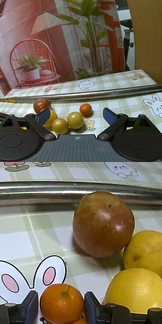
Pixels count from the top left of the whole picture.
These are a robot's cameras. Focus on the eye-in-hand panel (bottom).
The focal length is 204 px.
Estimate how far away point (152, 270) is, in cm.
17.3
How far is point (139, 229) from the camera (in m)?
0.262
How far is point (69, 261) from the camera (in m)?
0.202
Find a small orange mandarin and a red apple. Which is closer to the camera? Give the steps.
Small orange mandarin: pixel (62, 304), depth ≈ 14.2 cm
Red apple: pixel (103, 224), depth ≈ 17.5 cm
Compare the depths: 14.2 < 17.5
Closer to the camera: small orange mandarin
